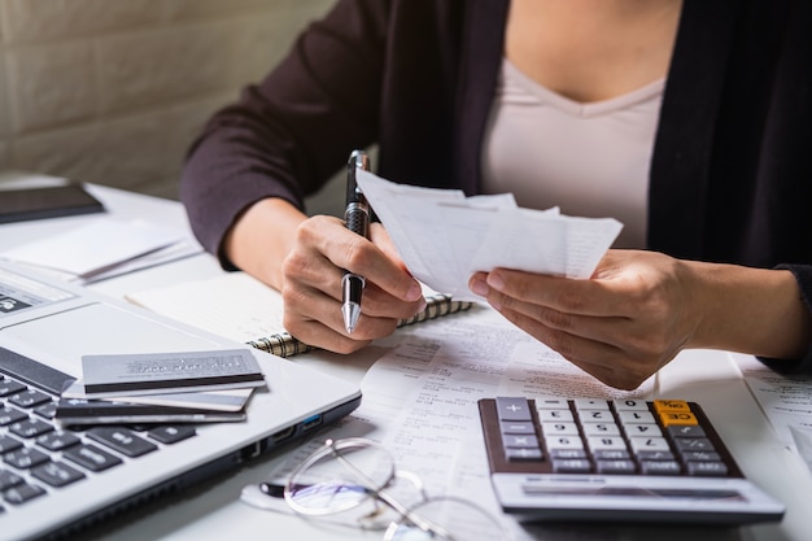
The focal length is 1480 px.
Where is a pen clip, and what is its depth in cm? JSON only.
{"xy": [350, 174], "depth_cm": 99.1}
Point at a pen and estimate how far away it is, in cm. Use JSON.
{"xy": [359, 228], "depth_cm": 94.7}
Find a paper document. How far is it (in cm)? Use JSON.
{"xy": [481, 234], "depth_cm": 80.6}
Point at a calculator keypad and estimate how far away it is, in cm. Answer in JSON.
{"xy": [611, 436], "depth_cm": 78.7}
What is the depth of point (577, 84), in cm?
119.2
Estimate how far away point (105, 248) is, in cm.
110.3
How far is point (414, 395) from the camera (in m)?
0.87
